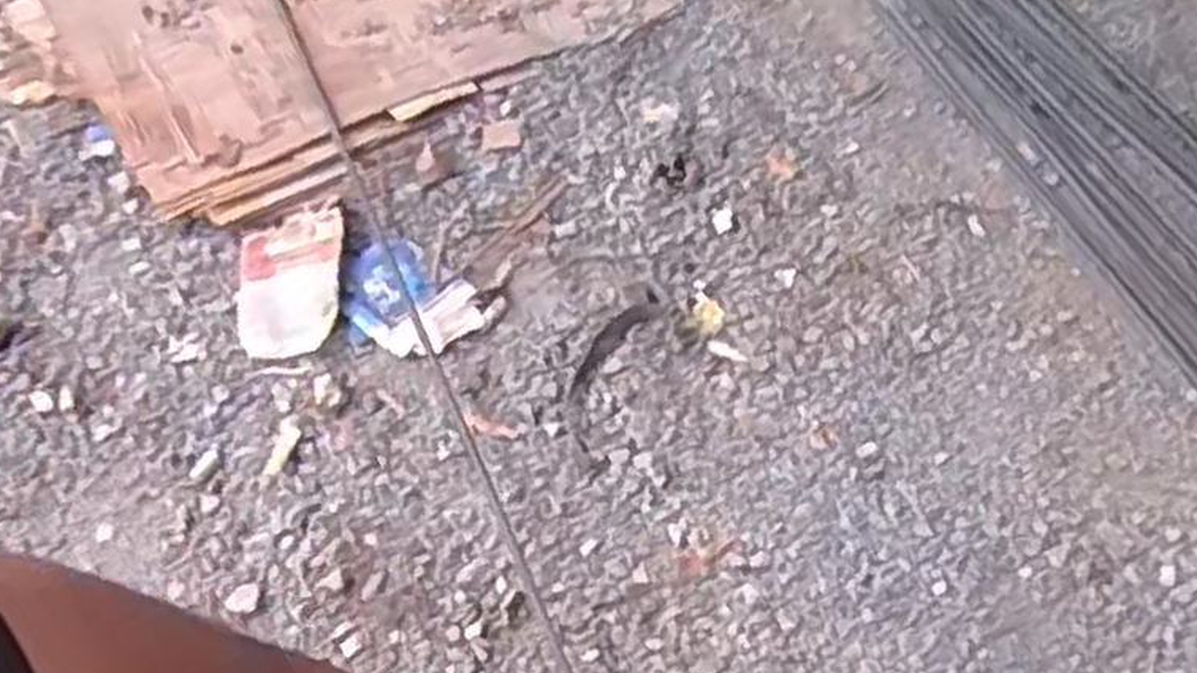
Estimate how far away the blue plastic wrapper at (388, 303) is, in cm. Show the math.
Opposite edges: (364, 248), (476, 331)
True size ≈ 10.0 cm
Size in pixels = √((476 − 364)² + (331 − 248)²) = 139 px
Focal length ≈ 1130 px
Distance = focal length × true size ÷ size in pixels = 1130 × 10.0 ÷ 139 = 81.3 cm
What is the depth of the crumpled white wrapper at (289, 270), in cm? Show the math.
Opposite edges: (297, 211), (285, 359)
True size ≈ 10.8 cm
Size in pixels = √((297 − 285)² + (359 − 211)²) = 148 px
Distance = focal length × true size ÷ size in pixels = 1130 × 10.8 ÷ 148 = 82.5 cm
